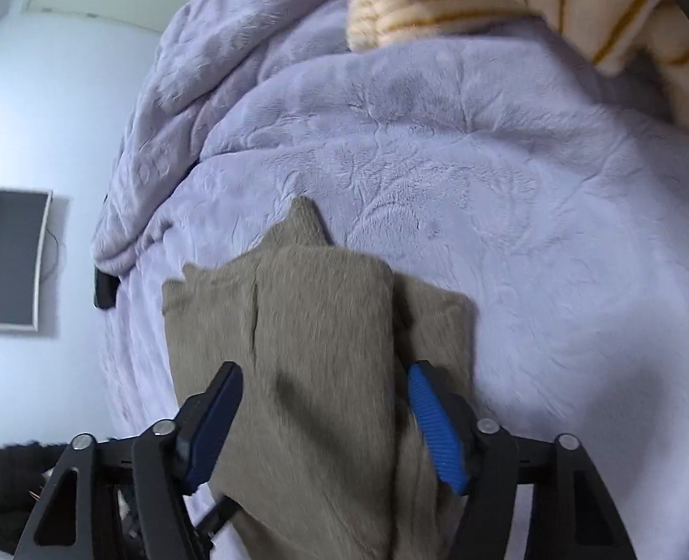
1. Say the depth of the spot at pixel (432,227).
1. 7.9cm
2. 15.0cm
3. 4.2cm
2. 15.0cm
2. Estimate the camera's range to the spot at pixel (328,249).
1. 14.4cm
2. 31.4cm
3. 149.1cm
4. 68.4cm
1. 14.4cm
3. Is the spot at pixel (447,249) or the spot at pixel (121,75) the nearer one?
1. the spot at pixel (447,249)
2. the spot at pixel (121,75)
1. the spot at pixel (447,249)
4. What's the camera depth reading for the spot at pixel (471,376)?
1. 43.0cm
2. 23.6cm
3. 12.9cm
3. 12.9cm
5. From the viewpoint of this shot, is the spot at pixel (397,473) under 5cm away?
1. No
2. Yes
1. No
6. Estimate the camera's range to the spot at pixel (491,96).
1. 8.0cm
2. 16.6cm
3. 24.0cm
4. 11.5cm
4. 11.5cm
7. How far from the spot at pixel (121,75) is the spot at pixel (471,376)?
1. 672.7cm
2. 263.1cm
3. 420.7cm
2. 263.1cm
